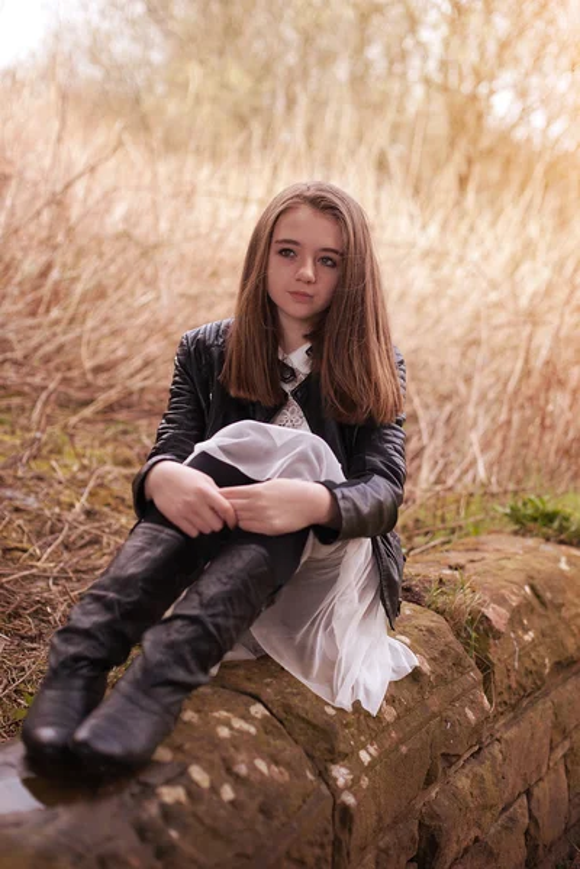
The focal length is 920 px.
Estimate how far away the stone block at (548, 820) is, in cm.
261.1
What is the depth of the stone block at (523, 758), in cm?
250.4
